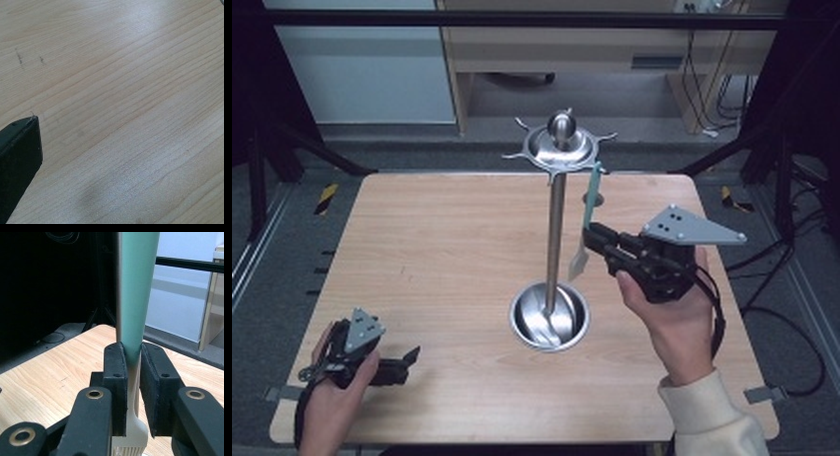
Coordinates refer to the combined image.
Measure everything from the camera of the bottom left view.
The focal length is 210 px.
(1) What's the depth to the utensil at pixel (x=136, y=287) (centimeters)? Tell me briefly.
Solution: From the viewpoint of this photo, the utensil at pixel (x=136, y=287) is 8.5 cm away.
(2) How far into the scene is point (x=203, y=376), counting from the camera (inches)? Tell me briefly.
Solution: In camera coordinates, point (x=203, y=376) has a depth of 20.5 in.
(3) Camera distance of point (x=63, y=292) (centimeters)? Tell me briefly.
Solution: The range from the camera to point (x=63, y=292) is 178.8 cm.
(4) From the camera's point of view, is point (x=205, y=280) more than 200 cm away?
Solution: No
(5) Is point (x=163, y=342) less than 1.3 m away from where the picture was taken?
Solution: No
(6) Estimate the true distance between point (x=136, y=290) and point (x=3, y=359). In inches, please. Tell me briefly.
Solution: Point (x=136, y=290) and point (x=3, y=359) are 67.1 in apart.
